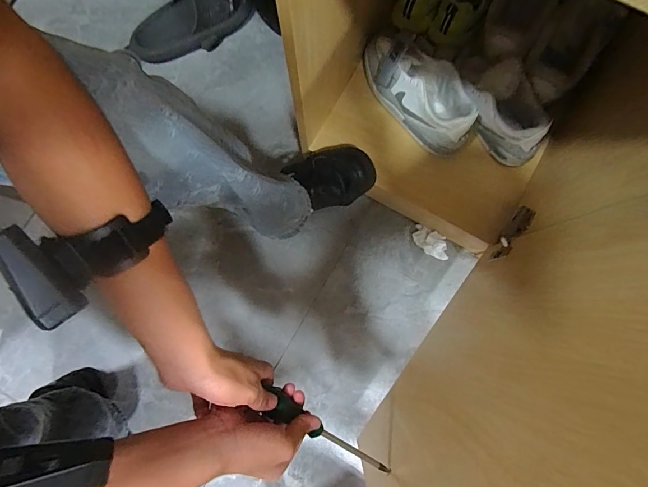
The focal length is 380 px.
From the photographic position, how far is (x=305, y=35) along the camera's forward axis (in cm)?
43.7

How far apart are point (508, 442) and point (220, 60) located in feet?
2.824

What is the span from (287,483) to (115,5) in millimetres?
1082

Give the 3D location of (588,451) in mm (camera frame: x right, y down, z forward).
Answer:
(156, 123, 225)

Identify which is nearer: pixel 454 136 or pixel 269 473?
pixel 269 473

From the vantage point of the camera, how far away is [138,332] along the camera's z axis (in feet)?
1.004

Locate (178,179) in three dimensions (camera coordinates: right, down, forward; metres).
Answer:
(-0.162, -0.071, 0.425)

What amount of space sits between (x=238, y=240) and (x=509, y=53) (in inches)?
22.83

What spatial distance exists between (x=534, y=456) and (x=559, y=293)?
0.167 metres

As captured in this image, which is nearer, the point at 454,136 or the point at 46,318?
the point at 46,318

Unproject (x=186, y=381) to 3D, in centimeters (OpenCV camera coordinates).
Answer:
(-11.7, 11.7, 32.3)

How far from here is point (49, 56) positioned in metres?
0.233

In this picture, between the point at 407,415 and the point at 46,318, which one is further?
the point at 407,415

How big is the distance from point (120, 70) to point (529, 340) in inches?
16.68

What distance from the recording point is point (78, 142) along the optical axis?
0.235 metres

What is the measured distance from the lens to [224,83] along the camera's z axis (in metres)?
0.832

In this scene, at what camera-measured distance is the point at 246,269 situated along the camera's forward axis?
0.765 m

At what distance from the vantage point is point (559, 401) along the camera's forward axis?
0.891 ft

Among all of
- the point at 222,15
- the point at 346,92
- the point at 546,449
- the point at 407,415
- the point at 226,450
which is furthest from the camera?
the point at 222,15

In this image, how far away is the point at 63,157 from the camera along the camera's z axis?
23.3cm

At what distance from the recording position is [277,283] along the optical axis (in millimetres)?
763

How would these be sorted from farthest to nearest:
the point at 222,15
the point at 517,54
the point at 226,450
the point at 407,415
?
the point at 222,15 → the point at 517,54 → the point at 407,415 → the point at 226,450

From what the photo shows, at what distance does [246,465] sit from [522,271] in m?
0.379
